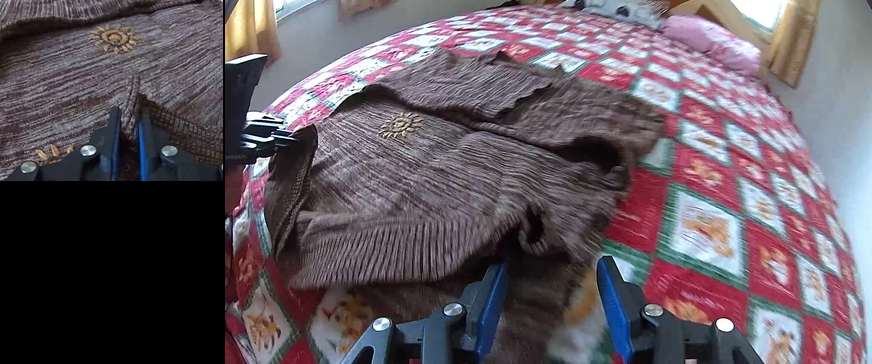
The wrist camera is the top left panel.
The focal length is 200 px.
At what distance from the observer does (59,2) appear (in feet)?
0.814

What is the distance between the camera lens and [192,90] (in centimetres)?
18.8

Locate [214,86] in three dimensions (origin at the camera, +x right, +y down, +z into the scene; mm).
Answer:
(114, -2, 196)

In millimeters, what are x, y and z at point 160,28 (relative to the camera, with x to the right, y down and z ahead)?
(66, -83, 249)

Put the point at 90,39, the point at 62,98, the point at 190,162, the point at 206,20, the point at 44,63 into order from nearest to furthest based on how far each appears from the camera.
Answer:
the point at 190,162 < the point at 62,98 < the point at 44,63 < the point at 90,39 < the point at 206,20

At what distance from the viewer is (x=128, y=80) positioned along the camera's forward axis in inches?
7.25

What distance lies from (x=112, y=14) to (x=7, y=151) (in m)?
0.201

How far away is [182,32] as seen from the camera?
24.8 cm

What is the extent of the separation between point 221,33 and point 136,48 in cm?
15.3

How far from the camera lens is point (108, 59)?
0.197m

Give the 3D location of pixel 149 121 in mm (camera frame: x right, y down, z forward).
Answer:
(20, 17, 102)

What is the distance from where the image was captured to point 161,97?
17.7 centimetres

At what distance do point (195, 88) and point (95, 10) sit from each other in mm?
157

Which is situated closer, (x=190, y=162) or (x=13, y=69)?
(x=190, y=162)

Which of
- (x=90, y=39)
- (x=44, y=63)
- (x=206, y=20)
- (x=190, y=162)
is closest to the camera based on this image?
(x=190, y=162)

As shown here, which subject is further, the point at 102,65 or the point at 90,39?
the point at 90,39

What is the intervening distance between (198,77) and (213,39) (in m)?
0.089

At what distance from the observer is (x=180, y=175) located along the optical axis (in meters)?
0.063

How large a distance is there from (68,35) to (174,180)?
19.1 cm

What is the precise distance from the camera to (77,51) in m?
0.198

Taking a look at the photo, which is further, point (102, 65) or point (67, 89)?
point (102, 65)

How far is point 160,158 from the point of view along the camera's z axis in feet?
0.249

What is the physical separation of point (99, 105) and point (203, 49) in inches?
6.30
